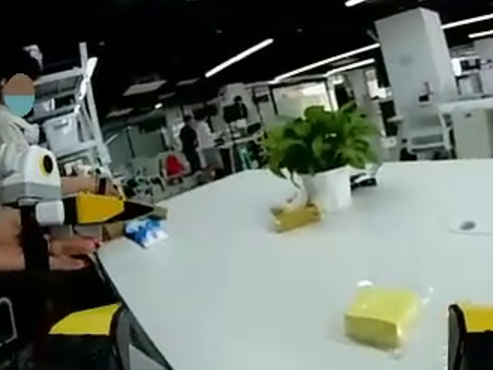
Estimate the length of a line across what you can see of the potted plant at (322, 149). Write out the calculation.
Physical size ~ 27.8 cm
Opposite edges: (301, 177), (356, 106)
Apparent size = sqrt((356 - 301)**2 + (177 - 106)**2) = 90 px
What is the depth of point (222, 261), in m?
0.792
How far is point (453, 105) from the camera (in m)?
3.146
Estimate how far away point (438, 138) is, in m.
3.226
